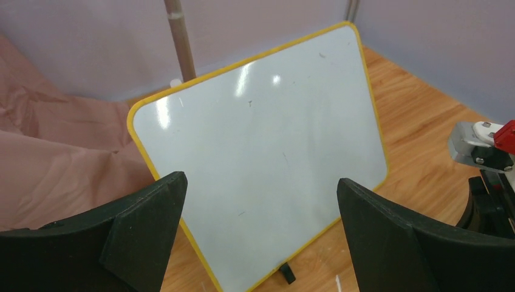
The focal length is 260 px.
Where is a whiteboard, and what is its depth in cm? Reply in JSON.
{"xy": [265, 128], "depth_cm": 33.4}
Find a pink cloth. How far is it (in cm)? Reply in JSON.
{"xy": [72, 165], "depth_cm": 23.9}
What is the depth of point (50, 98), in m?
0.533
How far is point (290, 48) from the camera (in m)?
0.341
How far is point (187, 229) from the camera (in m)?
0.298
